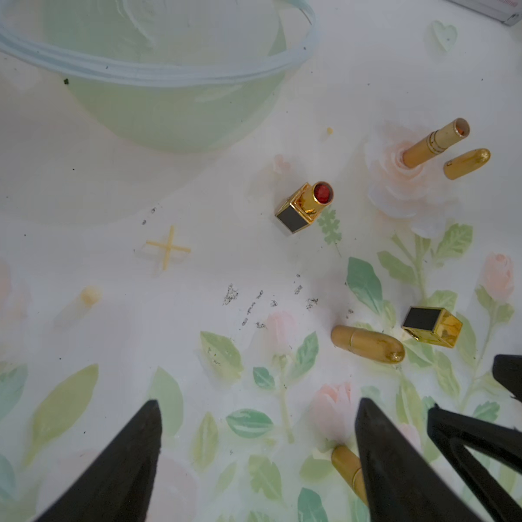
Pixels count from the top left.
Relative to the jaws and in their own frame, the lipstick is 0.03 m right, 0.02 m up and 0.14 m forward.
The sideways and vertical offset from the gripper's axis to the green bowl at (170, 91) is 0.08 m left and 0.09 m up.
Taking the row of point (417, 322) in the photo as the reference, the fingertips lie below it.
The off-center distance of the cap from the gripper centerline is 0.14 m right.
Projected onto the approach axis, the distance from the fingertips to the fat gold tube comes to 0.09 m.
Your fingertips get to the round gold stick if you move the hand 0.15 m right, 0.05 m up and 0.21 m forward.
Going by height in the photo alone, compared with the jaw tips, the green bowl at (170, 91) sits higher.
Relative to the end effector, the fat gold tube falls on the right.
